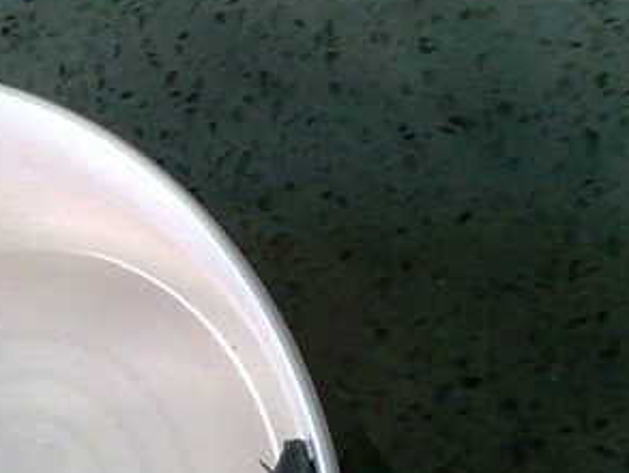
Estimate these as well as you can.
pixel 9,115 camera range (cm) ... 10
farther of pixel 243,274 and pixel 187,364 ... pixel 187,364
distance from camera to pixel 473,426 (cm) ... 13
straight-line distance pixel 9,115 to pixel 243,274 (cm) ... 4
Distance (pixel 621,188, pixel 473,426) (cm) ... 4
3D distance between pixel 24,340 and pixel 187,364 (cm) ... 3
pixel 24,340 depth value (cm) ... 14
